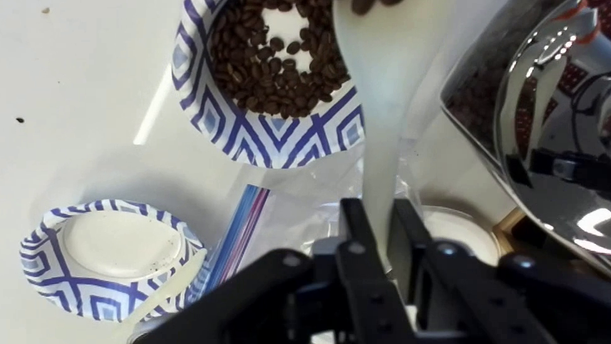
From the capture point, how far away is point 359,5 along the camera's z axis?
0.152 metres

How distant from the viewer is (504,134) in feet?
0.763

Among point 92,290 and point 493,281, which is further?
point 92,290

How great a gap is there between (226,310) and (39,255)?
327mm

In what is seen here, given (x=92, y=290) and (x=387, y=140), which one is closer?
(x=387, y=140)

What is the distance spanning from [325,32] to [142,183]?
7.42 inches

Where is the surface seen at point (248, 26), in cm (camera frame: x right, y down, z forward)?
(-3.7, -9.2, 29.4)

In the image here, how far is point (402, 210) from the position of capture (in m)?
0.158

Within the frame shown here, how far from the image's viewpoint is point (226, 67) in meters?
0.306

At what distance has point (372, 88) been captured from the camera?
0.158 metres

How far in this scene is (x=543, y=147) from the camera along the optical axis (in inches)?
8.77

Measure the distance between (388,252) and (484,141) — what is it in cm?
13.0

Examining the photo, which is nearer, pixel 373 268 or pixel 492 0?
pixel 373 268

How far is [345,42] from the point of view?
16.0 centimetres

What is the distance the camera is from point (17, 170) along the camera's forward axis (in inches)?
13.57

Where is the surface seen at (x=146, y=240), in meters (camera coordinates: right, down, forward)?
(-0.143, 0.061, 0.406)

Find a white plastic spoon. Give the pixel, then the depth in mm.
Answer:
(387, 71), 155 mm

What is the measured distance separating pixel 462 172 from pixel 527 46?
0.200 metres
